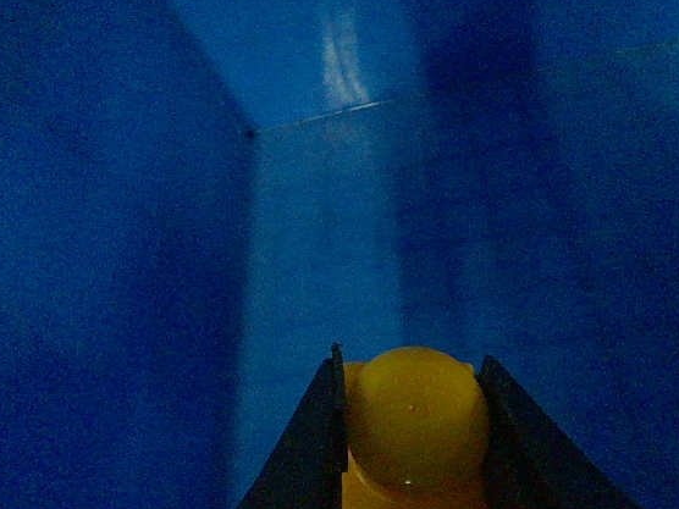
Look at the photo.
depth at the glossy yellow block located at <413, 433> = 0.084 meters.
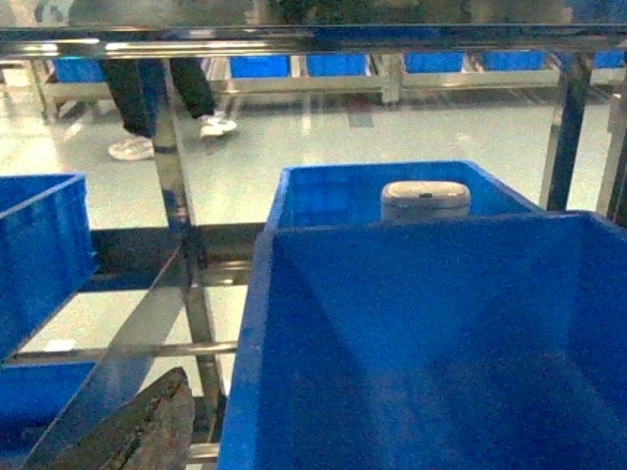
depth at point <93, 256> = 1.085 meters.
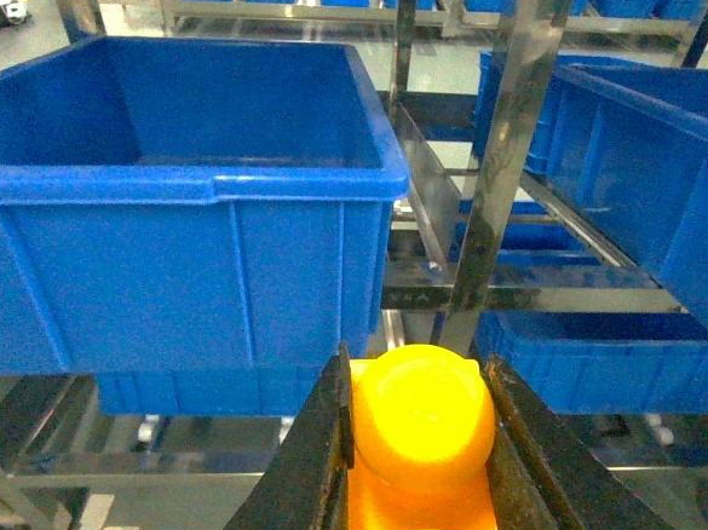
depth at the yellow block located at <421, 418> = 0.084 meters.
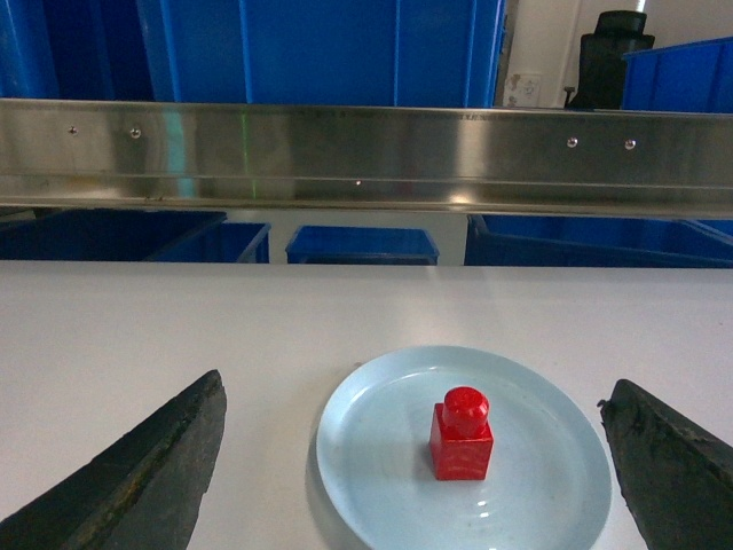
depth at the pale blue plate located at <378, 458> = 0.306 meters.
